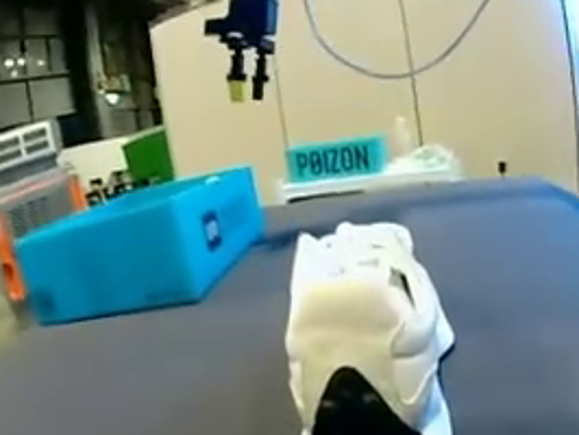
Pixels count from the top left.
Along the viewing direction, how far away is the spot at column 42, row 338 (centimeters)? 60.2 centimeters
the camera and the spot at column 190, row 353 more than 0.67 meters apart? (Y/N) N
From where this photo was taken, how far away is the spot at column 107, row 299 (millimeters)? 620 millimeters
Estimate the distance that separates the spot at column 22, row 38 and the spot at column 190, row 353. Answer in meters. 7.688 meters
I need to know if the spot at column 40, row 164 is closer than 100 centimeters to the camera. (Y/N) N
